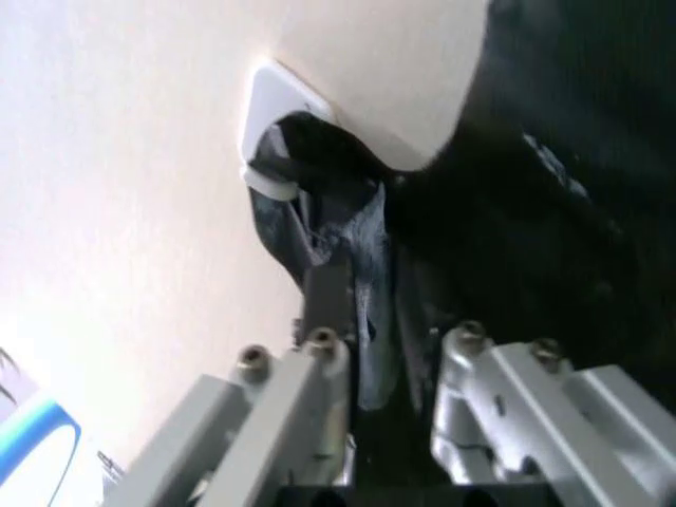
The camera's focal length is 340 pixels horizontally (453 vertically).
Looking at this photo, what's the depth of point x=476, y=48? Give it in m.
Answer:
0.132 metres
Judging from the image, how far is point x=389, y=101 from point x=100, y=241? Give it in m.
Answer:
0.301 metres
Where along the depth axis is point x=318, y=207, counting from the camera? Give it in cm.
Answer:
14.9 centimetres
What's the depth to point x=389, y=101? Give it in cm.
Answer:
15.4 centimetres
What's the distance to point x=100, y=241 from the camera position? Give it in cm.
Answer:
32.3 centimetres
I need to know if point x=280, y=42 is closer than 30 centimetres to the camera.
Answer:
Yes
